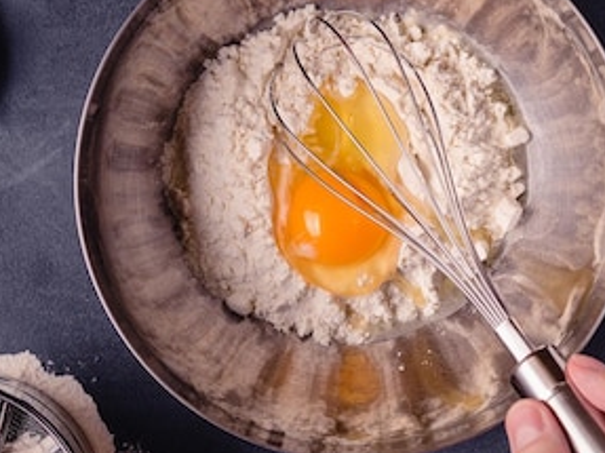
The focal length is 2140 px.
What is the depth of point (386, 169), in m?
0.835
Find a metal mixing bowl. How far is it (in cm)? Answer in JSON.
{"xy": [426, 357], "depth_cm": 83.6}
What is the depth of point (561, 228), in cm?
82.9
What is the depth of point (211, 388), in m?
0.805
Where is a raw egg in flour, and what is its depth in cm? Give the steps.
Position in the image: (334, 215)
Endpoints: (332, 291), (357, 83)
Apparent size = √((357 − 332)² + (291 − 83)²) = 209 px
True size ≈ 8.1 cm
Distance from the camera = focal length × true size ÷ apparent size = 2140 × 8.1 ÷ 209 = 82.9 cm
